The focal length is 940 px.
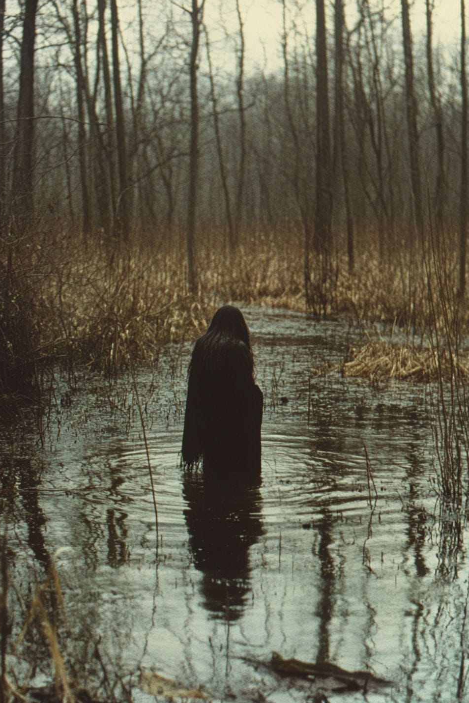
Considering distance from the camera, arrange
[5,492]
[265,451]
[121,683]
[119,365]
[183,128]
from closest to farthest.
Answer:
[121,683] < [5,492] < [265,451] < [119,365] < [183,128]

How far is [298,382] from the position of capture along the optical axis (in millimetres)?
9876

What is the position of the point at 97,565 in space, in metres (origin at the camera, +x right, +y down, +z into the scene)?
(-0.64, 1.00, 4.39)

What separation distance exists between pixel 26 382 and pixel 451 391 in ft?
15.3

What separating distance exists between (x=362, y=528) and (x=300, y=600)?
1.10 m

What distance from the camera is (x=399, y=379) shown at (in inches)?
391

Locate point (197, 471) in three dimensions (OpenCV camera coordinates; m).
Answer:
(-0.23, 0.77, 6.01)

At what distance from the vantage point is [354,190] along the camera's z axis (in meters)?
36.8

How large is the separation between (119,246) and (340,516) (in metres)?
6.31

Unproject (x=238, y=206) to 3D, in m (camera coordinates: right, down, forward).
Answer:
(0.12, -4.23, 27.51)

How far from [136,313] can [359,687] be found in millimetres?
8322

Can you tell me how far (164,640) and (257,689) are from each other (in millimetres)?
519

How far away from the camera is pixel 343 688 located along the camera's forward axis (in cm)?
315

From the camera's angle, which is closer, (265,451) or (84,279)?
(265,451)

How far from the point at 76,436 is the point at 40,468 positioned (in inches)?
39.1

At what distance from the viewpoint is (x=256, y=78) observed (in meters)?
63.8

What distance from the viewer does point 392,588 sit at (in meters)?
4.14

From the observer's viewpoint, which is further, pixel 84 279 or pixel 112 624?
pixel 84 279

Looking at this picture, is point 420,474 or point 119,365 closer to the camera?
point 420,474

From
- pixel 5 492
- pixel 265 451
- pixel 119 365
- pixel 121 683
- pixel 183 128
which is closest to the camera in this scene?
pixel 121 683

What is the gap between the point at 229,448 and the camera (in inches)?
224

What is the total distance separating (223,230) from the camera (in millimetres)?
24534

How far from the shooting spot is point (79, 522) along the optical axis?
199 inches
